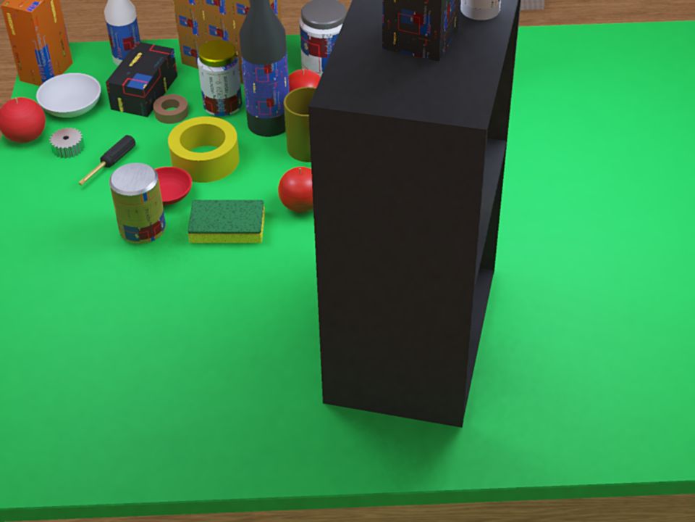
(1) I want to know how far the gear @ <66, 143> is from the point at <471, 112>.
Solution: 96 centimetres.
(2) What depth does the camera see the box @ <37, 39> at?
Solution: 213 centimetres.
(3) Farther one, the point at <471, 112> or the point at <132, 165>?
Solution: The point at <132, 165>.
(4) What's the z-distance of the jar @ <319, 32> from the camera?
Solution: 212 centimetres.
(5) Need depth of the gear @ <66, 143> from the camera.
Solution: 206 centimetres.
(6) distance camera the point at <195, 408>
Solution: 168 centimetres.
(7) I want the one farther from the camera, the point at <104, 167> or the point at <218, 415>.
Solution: The point at <104, 167>.
